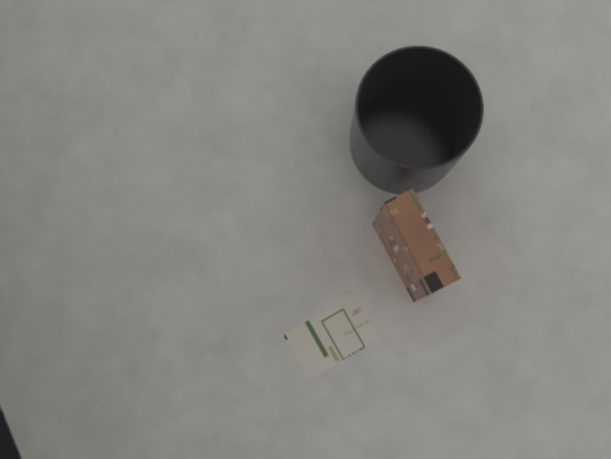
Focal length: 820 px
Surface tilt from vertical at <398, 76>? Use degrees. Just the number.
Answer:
1
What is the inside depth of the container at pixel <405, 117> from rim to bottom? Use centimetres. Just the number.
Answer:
12.0
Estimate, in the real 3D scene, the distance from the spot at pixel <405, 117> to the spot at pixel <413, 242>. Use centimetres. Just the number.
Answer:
19.6
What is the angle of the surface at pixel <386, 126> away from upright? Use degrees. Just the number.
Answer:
90
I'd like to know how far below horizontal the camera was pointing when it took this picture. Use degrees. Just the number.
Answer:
81
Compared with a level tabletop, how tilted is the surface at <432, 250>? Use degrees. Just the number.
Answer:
0
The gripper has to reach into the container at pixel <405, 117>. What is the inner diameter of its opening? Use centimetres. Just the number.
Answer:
11.6
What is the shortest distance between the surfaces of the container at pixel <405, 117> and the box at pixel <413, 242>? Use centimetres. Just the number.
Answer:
1.8
